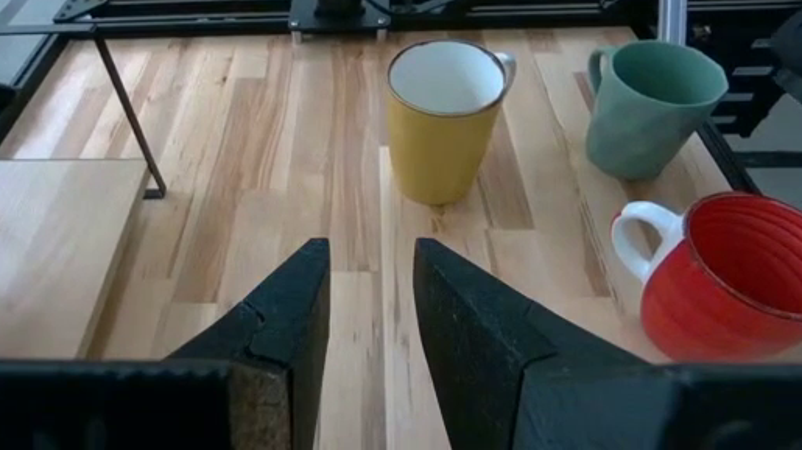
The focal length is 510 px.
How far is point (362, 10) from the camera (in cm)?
63.7
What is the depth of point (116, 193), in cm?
42.7
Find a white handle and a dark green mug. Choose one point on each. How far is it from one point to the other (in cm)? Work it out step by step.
White handle: pixel (642, 210), depth ≈ 33.7 cm
Dark green mug: pixel (659, 83), depth ≈ 44.8 cm
Gap across the image ≈ 13.6 cm
Depth gap = 44.8 − 33.7 = 11.1 cm
Distance = √(gap across the image² + depth gap²) = √(13.6² + 11.1²) = 17.6 cm
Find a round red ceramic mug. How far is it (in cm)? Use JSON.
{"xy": [766, 285], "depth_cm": 33.2}
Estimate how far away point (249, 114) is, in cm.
55.7
